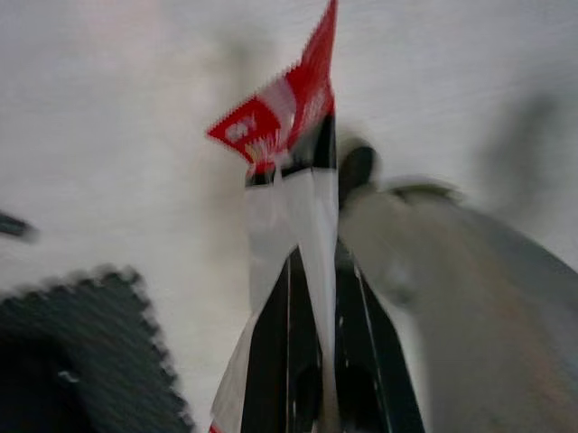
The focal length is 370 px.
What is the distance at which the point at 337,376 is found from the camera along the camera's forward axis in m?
0.07

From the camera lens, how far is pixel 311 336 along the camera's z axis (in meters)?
0.07

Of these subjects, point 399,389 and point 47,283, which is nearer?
point 399,389

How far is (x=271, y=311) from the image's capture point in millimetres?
77

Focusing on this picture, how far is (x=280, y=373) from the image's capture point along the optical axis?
6.7 centimetres

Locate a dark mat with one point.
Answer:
[81,360]

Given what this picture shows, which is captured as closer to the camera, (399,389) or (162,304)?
(399,389)

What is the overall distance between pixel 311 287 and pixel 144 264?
24.97 inches

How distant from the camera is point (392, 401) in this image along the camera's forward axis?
6.3cm

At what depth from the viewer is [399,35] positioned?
0.57 meters

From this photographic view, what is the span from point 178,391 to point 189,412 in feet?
0.15

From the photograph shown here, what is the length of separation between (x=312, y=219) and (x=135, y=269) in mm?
642

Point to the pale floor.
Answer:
[117, 136]

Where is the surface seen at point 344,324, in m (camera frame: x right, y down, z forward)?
(0.010, 0.021, 0.072)

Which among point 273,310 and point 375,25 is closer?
point 273,310

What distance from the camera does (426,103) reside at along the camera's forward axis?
0.58m

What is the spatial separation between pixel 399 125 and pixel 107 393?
709 millimetres

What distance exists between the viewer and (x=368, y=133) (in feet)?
1.93

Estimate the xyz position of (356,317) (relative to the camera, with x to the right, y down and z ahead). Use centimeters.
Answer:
(1.3, 2.0, 7.3)
